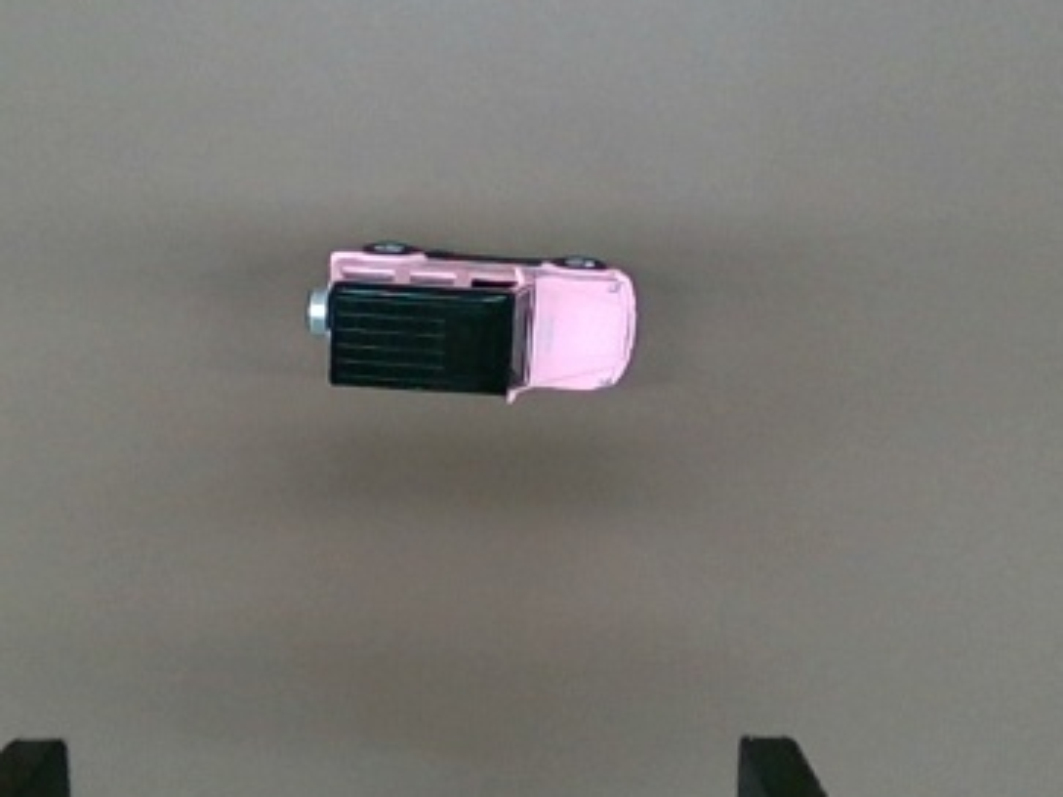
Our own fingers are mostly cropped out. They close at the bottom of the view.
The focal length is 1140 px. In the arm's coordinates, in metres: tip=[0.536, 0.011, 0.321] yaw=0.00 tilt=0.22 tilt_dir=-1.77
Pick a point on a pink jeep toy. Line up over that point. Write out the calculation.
Pink jeep toy: at (431, 320)
Spot straight below the gripper: (478, 294)
Gap right in the picture: about -0.017 m
Gap up in the picture: about -0.009 m
Picture right, in the arm's axes = (cos(yaw), sin(yaw)) = (cos(0.00), sin(0.00)) = (1.000, 0.000)
Picture up, in the arm's axes = (-sin(yaw), cos(yaw)) = (0.000, 1.000)
Move = gap right * picture right + gap up * picture up = -0.017 * (1.000, 0.000) + (-0.009) * (0.000, 1.000) = (-0.017, -0.009) m
Goal = tip + move = (0.536, 0.011) + (-0.017, -0.009) = (0.519, 0.002) m
Length of the move = sqrt((-0.017)^2 + (-0.009)^2) = 0.019 m
Lined up already (within 0.02 m)? 0.019 < 0.02, so yes
